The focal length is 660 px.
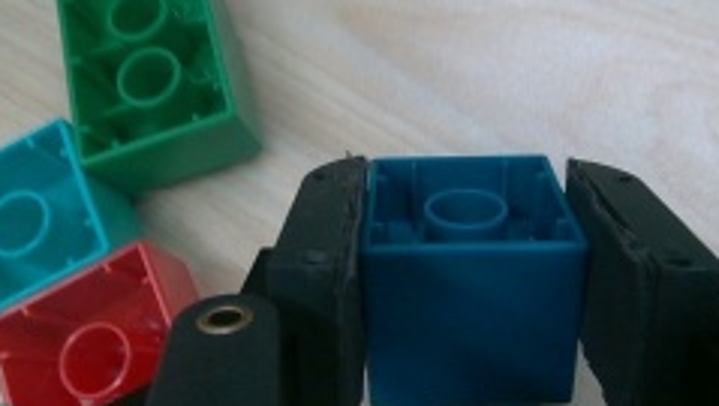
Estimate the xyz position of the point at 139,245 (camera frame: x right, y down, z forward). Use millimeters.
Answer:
(-39, 7, 121)

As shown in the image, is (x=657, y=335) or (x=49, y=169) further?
(x=49, y=169)

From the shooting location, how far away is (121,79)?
134mm

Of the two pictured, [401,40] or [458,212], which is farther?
[401,40]

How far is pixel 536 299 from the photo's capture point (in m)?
0.084

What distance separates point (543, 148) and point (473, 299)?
0.213 ft

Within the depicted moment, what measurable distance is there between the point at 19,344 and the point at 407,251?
82mm

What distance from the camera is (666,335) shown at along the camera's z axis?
68mm

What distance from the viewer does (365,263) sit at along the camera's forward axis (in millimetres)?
83

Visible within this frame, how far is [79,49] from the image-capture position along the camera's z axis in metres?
0.140

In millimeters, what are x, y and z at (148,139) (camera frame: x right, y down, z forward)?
(-40, -12, 127)

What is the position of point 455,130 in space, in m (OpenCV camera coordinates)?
(0.022, -0.016, 0.144)

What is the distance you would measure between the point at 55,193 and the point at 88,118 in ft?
0.059

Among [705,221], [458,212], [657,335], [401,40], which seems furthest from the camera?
[401,40]

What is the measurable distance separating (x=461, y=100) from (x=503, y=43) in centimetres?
1.8

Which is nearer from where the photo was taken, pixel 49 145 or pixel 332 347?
pixel 332 347

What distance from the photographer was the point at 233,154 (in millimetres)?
142

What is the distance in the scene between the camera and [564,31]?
146mm

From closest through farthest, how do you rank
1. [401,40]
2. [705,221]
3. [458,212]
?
[458,212]
[705,221]
[401,40]

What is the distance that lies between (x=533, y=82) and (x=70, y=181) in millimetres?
102

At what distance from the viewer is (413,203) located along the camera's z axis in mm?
104

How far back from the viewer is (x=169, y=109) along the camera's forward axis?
0.438 ft
